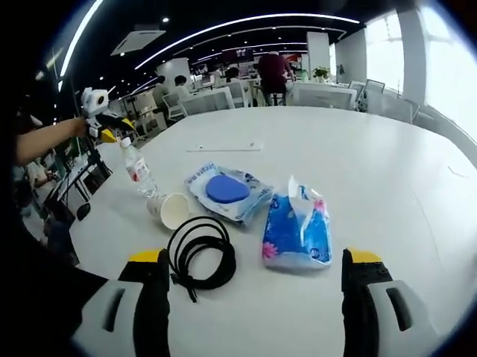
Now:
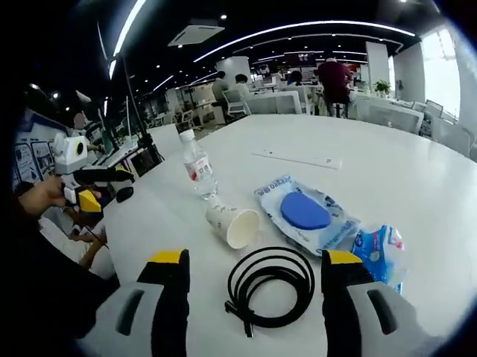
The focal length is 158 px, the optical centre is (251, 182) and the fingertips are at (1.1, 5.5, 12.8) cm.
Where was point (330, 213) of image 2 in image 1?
[249, 187]
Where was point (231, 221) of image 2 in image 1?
[162, 203]
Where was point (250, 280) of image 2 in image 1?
[186, 252]
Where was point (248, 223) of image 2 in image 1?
[178, 205]
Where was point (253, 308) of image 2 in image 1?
[191, 274]
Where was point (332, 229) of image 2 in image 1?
[249, 199]
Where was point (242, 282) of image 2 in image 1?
[179, 255]
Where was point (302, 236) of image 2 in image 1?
[223, 208]
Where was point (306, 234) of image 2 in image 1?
[227, 206]
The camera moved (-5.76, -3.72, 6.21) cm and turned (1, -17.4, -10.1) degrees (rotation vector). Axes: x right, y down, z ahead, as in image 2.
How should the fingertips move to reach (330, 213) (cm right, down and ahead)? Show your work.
Same point in image 1: (249, 187)
Lens distortion: too large to triangulate
Depth ≈ 27.9 cm
Right of the camera ≈ 15.5 cm
Down from the camera ≈ 6.2 cm
From the fingertips = (right, down, depth) − fingertips = (15.5, 6.2, 27.9) − (1.1, 5.5, 12.8) = (14.4, 0.7, 15.1) cm
Would closing now pinch that exact spot? no
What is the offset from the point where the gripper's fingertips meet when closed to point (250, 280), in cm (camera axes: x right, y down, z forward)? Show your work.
Same point in image 1: (186, 252)
Lens distortion: too large to triangulate
Depth ≈ 21.2 cm
Right of the camera ≈ -0.2 cm
Down from the camera ≈ 15.4 cm
From the fingertips = (right, down, depth) − fingertips = (-0.2, 15.4, 21.2) − (1.1, 5.5, 12.8) = (-1.3, 9.9, 8.4) cm
Would closing now pinch that exact spot? no
